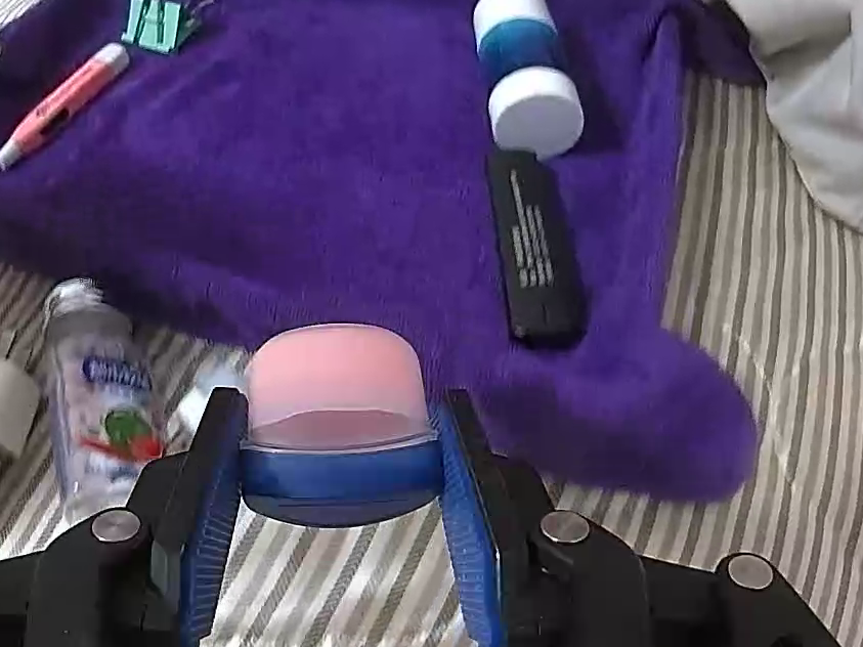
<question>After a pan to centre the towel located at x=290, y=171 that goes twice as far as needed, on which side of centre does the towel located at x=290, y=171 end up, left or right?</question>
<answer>right</answer>
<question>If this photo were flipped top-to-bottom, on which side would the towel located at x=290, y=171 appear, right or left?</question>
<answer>left</answer>
